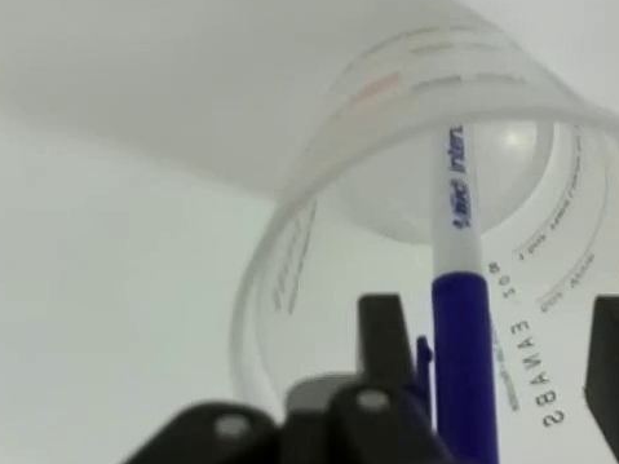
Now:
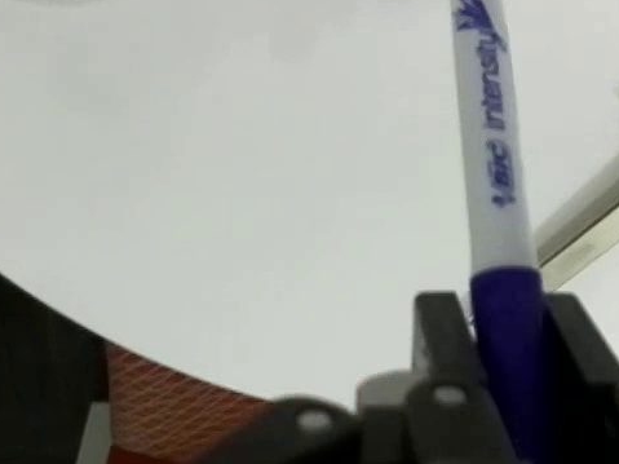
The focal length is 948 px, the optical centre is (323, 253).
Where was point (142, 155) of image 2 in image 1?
out of view
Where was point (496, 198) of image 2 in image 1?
moved
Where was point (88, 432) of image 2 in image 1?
out of view
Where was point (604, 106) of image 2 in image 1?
out of view
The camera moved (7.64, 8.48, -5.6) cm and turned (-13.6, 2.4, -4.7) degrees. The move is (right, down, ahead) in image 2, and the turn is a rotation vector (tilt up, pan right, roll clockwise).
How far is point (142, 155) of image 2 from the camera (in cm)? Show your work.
Match in image 1: out of view, so can't triangulate
Depth ≈ 42.1 cm
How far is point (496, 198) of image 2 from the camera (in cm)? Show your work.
Match in image 1: it moved, so can't triangulate
Depth ≈ 17.3 cm
